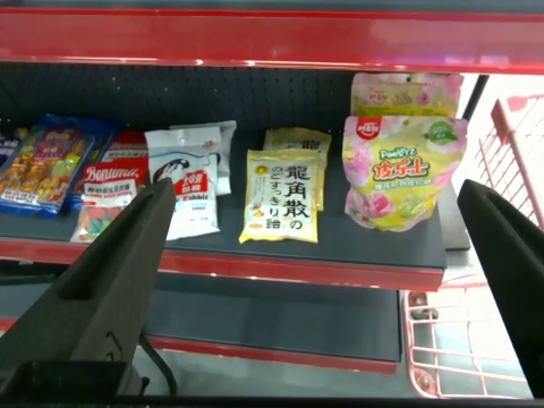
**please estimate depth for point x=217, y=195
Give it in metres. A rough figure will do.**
0.69 metres.

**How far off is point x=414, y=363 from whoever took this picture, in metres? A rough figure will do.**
0.86 metres.

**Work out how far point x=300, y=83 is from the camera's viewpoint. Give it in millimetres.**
678 millimetres.

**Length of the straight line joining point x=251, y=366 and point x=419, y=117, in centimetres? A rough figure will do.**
77 centimetres.

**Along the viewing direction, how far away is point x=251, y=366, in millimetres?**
983 millimetres.

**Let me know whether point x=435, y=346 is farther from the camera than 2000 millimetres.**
No.

